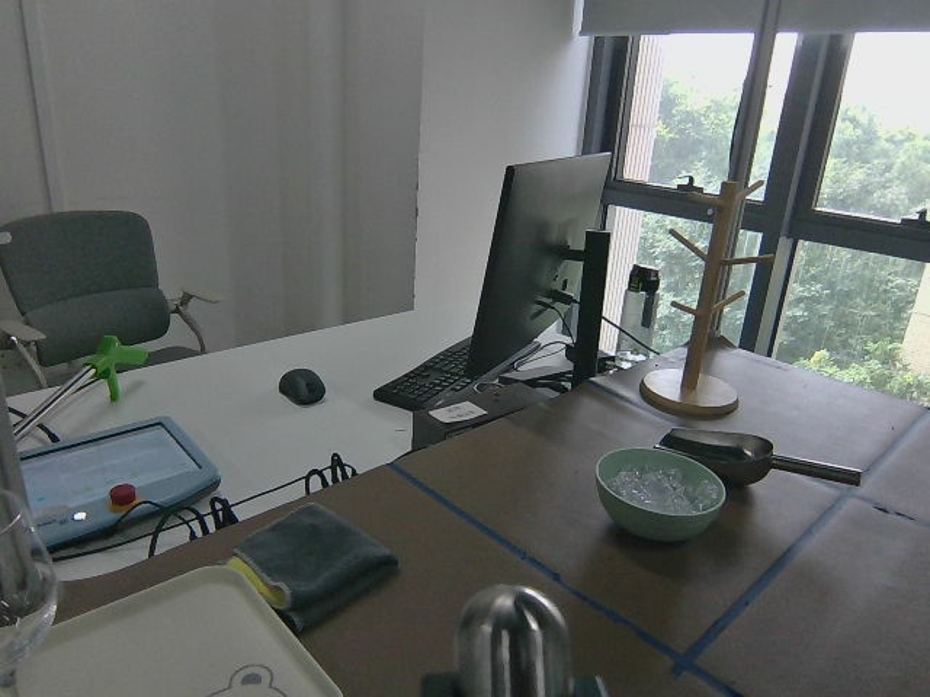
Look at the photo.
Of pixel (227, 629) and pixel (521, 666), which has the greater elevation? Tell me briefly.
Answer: The one that's higher is pixel (521, 666).
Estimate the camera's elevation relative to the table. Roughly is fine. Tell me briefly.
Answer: The lens's height over the table is 43 centimeters.
